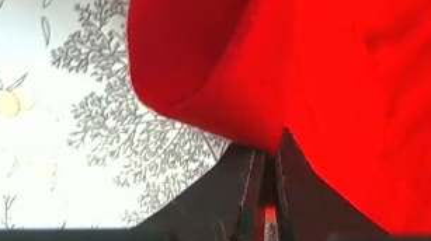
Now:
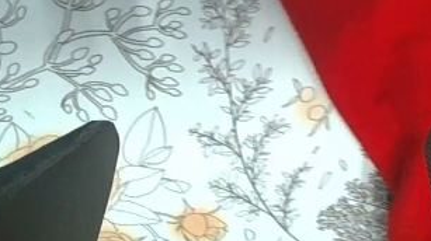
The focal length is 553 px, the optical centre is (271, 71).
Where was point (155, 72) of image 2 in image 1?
out of view
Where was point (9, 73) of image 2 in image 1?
out of view
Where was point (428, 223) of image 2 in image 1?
hidden
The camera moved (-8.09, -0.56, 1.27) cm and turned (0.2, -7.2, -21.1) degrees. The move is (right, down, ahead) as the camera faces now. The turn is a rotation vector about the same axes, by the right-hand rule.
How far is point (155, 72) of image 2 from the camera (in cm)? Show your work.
Match in image 1: out of view, so can't triangulate
Depth ≈ 17.7 cm
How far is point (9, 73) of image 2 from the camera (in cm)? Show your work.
Match in image 1: out of view, so can't triangulate
Depth ≈ 16.9 cm
